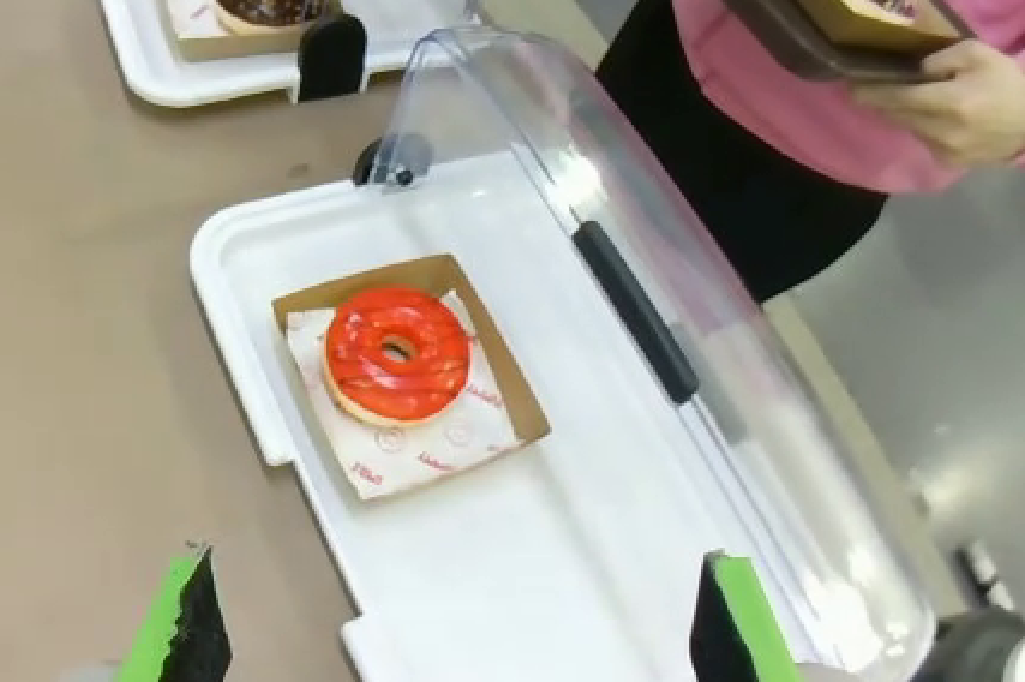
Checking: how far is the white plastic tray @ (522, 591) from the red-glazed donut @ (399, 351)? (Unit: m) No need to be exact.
0.16
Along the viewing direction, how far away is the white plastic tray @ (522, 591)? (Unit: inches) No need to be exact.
19
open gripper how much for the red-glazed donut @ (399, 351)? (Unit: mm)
88
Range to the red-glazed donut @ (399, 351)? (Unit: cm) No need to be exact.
53
